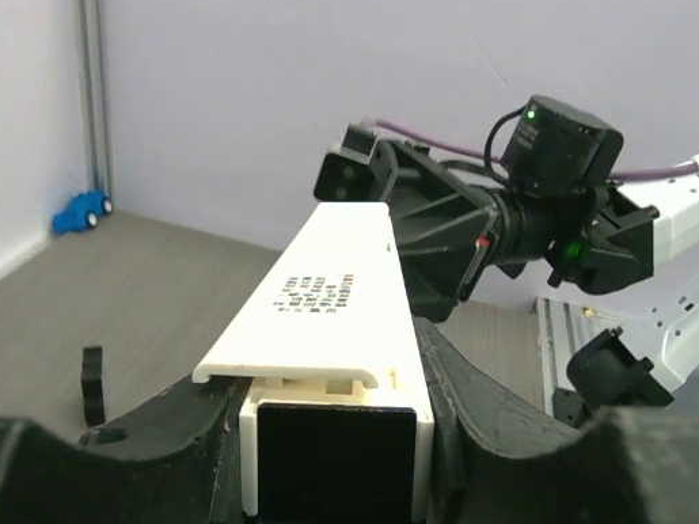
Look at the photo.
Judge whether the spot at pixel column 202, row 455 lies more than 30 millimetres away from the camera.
yep
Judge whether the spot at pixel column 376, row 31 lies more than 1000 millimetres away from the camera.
nope
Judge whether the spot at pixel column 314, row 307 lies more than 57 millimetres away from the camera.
yep
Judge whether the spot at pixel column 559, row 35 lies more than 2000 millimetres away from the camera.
nope
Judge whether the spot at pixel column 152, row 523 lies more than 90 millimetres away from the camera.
nope
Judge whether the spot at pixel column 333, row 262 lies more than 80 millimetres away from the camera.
yep
